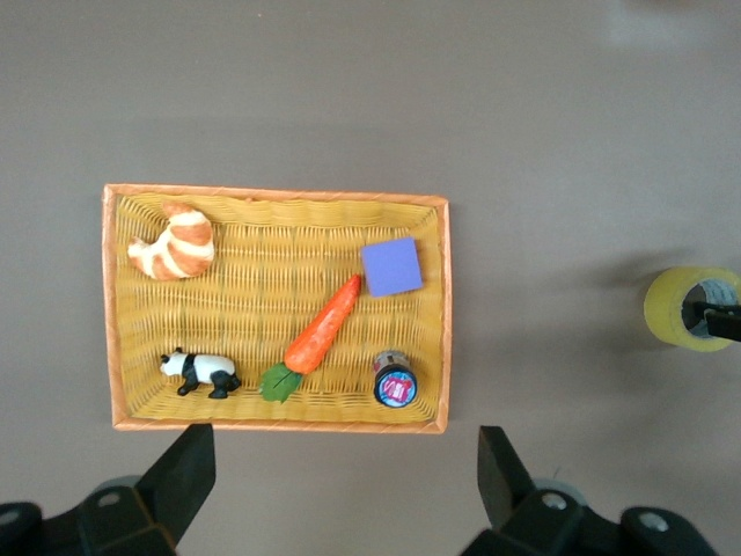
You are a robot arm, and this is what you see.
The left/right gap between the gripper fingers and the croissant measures 21.4 centimetres left.
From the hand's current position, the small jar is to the right.
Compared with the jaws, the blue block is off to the right.
